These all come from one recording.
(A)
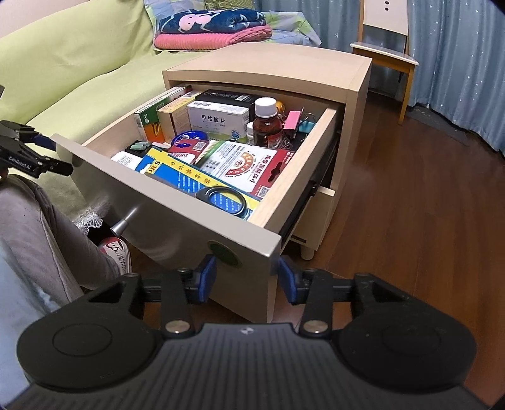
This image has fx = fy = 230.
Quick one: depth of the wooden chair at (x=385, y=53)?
95.1 cm
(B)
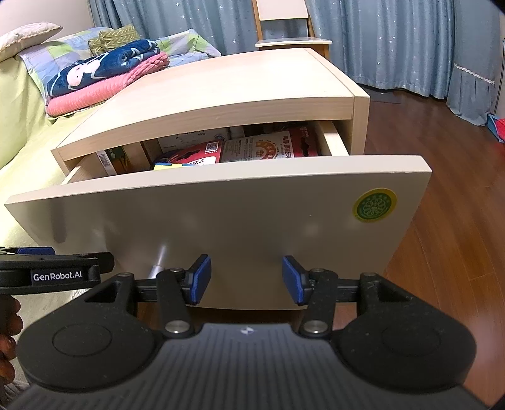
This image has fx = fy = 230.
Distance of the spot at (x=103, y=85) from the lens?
65.0 cm
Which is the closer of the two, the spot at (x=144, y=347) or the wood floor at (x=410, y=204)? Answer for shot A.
the spot at (x=144, y=347)
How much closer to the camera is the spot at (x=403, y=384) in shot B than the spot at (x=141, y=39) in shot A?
87.8 cm
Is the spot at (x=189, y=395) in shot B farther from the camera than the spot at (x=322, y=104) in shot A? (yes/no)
no
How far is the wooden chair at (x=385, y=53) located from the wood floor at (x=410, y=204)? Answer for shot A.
85.7 cm
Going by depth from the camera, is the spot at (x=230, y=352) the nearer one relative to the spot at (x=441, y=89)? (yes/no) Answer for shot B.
yes
